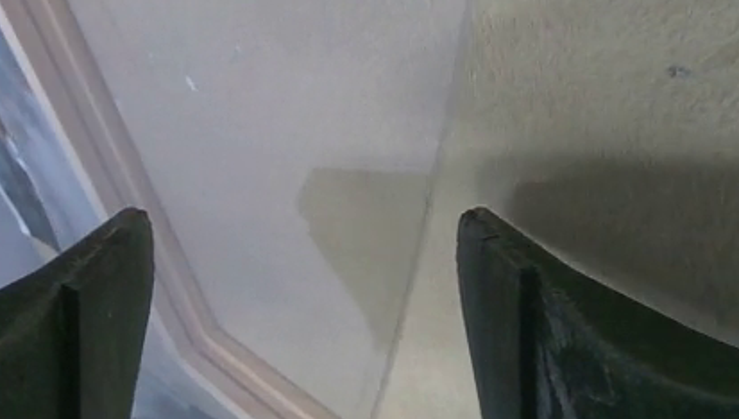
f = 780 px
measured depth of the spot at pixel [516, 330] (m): 0.11
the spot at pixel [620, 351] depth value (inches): 3
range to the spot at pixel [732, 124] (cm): 11
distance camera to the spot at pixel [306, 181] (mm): 209
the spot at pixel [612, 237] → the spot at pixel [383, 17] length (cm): 6
